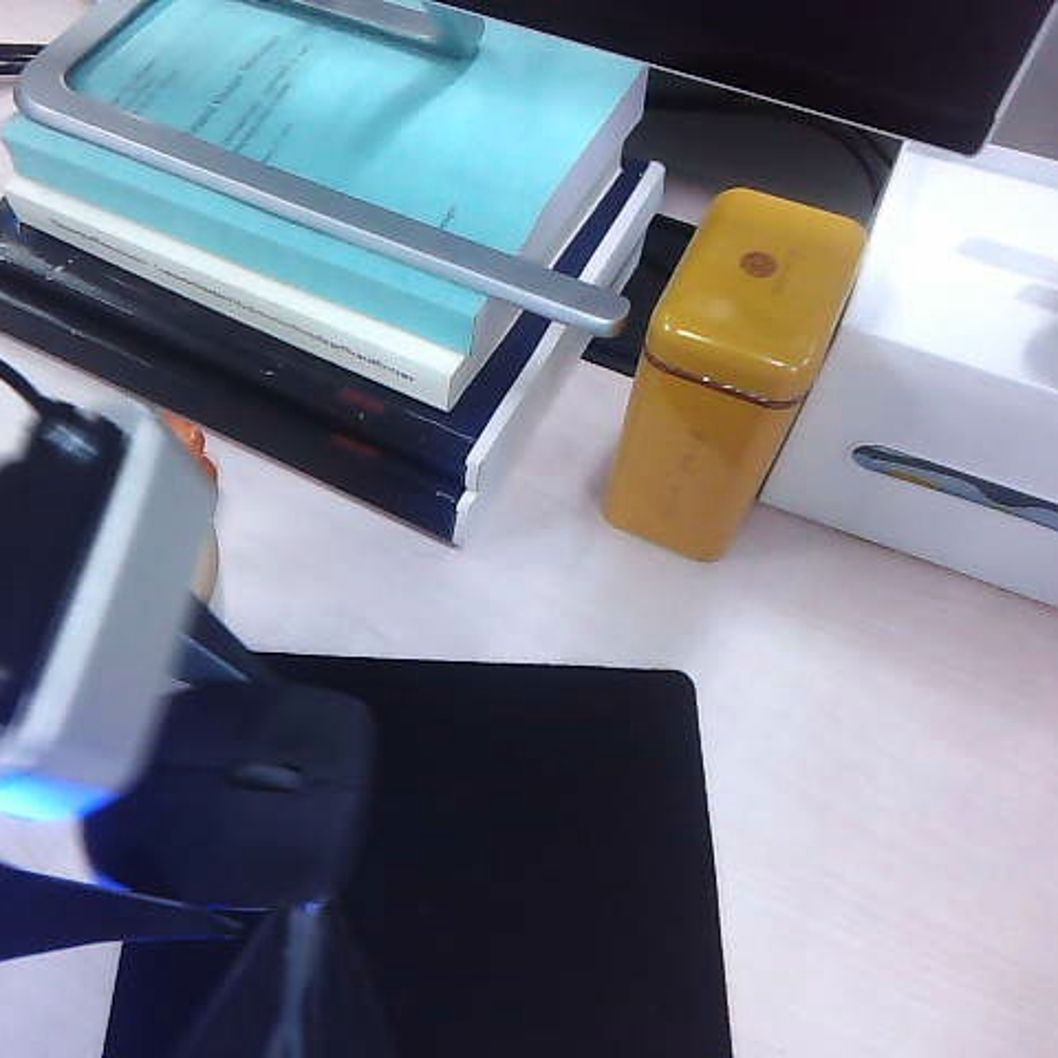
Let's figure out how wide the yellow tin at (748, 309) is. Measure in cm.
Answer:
Something like 5.9 cm.
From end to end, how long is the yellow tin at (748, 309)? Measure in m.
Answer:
It's about 0.152 m long.
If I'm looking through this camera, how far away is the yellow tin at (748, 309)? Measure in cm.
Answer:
It's 35.7 cm away.
